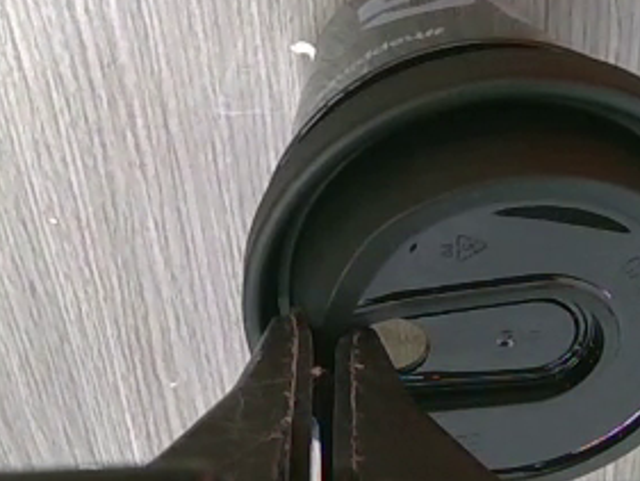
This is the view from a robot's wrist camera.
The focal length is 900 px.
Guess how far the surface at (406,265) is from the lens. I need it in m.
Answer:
Approximately 0.137 m.
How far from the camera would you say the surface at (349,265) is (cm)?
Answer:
Looks like 13.5 cm.
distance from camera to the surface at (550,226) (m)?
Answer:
Looks like 0.133 m.
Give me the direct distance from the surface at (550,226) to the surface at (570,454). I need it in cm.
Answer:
Looks like 5.3 cm.
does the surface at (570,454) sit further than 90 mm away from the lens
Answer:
Yes
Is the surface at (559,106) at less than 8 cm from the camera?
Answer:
No
